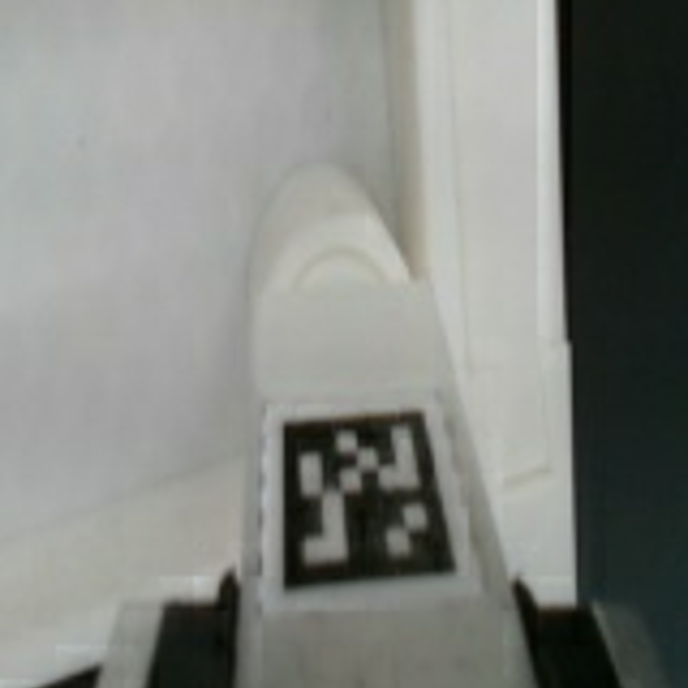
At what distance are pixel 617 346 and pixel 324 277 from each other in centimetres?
8.4

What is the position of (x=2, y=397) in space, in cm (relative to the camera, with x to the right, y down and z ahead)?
(-7.5, 0.7, 15.0)

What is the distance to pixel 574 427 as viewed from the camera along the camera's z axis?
0.174 metres

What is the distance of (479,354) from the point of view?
13.6 centimetres

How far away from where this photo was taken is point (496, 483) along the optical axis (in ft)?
0.462

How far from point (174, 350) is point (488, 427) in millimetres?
70

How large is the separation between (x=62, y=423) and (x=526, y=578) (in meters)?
0.104

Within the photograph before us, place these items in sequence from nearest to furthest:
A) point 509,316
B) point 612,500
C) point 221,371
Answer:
point 509,316 < point 221,371 < point 612,500

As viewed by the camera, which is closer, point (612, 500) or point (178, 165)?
point (178, 165)

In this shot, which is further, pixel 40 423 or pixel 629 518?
pixel 629 518

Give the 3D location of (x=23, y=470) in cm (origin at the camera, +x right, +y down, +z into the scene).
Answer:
(-7.2, 1.6, 15.4)

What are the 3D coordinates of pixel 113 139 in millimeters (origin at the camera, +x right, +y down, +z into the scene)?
(-49, -25, 144)

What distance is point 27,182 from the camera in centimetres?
14.3

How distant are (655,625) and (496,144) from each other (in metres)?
0.105

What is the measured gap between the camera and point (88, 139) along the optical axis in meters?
0.143

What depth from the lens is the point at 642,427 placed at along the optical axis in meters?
0.177

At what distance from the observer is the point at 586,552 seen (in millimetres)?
181

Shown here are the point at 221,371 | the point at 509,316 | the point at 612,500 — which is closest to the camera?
the point at 509,316

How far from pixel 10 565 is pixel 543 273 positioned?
120 millimetres

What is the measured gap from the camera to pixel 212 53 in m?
0.144

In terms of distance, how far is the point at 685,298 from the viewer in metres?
0.172

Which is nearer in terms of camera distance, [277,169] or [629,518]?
[277,169]
